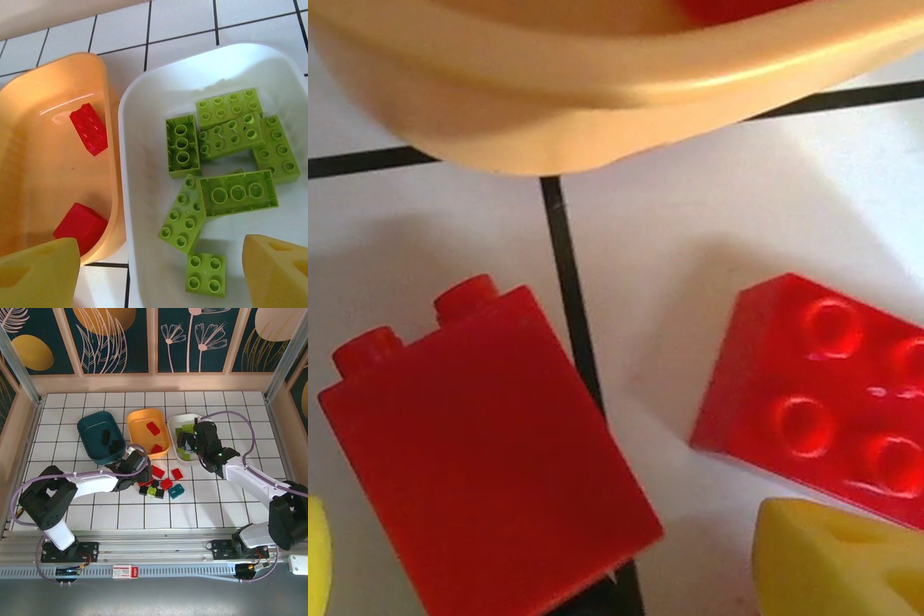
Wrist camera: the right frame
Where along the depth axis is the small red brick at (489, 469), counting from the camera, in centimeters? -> 8.9
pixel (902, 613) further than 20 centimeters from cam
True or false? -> False.
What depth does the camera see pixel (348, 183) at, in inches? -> 4.7
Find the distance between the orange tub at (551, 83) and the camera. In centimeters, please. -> 6.3
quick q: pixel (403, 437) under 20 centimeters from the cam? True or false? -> True.
